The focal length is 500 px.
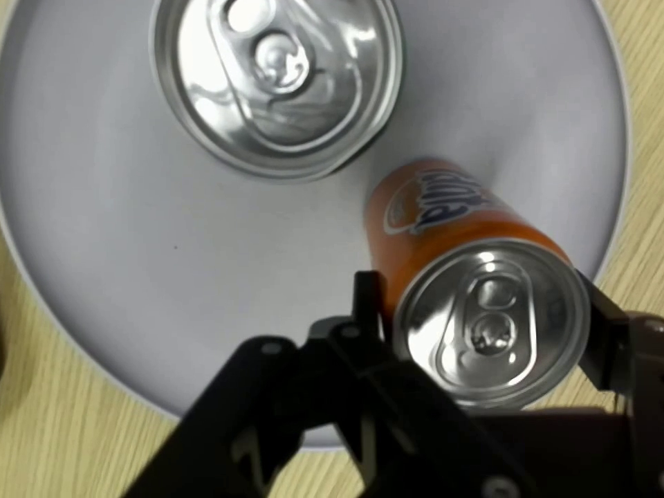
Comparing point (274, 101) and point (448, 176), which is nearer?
point (274, 101)

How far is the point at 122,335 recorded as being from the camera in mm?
248

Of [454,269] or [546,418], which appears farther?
[454,269]

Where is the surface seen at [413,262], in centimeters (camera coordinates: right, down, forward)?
(2.2, 0.4, 13.7)

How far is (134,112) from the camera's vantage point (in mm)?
217

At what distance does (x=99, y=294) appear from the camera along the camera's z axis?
242mm

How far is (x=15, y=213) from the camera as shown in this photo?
221mm

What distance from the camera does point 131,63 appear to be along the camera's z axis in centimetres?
21.0

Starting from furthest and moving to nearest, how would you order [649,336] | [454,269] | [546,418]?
[454,269]
[649,336]
[546,418]

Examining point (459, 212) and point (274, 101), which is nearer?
point (274, 101)

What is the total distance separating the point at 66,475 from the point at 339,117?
0.891 feet

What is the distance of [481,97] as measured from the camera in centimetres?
21.1

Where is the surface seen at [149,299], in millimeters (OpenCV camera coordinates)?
(-85, 23, 246)

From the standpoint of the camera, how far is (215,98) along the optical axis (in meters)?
0.115

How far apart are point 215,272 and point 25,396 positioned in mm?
121

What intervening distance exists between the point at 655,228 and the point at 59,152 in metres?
0.271

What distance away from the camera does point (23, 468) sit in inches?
11.23

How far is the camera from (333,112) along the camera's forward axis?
114 millimetres

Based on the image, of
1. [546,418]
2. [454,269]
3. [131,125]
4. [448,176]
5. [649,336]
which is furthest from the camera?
[131,125]

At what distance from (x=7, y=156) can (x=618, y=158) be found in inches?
10.07

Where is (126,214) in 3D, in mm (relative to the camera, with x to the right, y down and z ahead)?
(-90, -15, 232)

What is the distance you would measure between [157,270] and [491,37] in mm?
179

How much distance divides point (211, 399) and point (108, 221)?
0.158 meters
